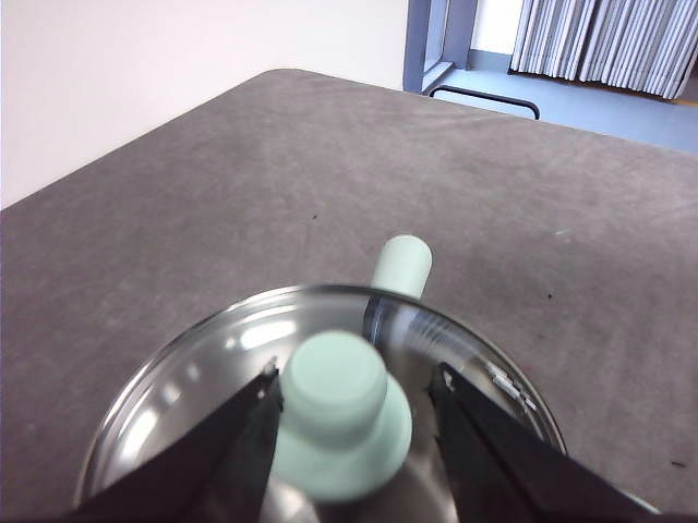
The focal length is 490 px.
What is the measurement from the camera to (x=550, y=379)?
372mm

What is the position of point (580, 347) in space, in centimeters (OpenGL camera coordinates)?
(17.8, -6.8, -39.7)

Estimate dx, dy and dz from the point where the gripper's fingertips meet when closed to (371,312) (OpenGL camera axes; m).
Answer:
(0.007, 0.004, -0.097)

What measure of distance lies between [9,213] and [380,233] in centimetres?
38.0

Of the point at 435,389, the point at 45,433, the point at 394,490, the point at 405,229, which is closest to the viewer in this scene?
the point at 435,389

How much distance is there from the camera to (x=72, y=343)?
0.380 metres

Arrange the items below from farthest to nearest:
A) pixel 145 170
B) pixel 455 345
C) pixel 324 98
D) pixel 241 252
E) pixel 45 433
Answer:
pixel 324 98 > pixel 145 170 > pixel 241 252 > pixel 45 433 > pixel 455 345

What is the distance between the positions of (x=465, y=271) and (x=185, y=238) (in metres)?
0.271

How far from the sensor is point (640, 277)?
1.525 feet

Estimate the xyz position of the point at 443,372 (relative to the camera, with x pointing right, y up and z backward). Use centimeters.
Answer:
(1.9, -2.5, -11.2)

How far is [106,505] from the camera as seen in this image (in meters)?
0.070

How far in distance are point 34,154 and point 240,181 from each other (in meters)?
0.215

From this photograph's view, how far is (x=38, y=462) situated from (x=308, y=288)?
0.220 m

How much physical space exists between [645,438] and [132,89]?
64.5 cm

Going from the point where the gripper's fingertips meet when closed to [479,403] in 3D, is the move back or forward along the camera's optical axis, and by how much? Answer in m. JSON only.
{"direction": "back", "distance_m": 0.037}

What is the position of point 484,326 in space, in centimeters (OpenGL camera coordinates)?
(10.6, -5.3, -41.1)

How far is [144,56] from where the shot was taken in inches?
24.43

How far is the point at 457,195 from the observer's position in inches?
22.13

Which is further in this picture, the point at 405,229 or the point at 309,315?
the point at 405,229

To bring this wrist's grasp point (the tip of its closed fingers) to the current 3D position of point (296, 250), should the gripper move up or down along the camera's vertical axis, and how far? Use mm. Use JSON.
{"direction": "up", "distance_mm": 39}

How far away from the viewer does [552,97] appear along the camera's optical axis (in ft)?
9.141

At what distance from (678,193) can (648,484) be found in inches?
15.65

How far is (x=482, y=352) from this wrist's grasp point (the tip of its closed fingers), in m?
0.090

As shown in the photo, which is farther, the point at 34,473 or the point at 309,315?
the point at 34,473

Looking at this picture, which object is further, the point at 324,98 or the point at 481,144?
the point at 324,98

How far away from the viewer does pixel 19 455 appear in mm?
310

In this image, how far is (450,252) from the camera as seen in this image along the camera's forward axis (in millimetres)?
483
